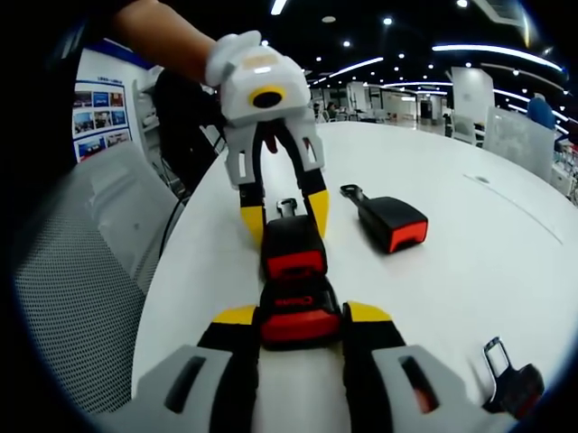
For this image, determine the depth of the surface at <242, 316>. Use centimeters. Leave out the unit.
8.8
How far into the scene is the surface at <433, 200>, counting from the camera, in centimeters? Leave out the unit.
22.2
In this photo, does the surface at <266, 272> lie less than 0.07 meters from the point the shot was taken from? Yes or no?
No
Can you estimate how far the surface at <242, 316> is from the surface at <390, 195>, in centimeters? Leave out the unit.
24.7
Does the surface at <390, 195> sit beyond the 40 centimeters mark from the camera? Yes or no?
No
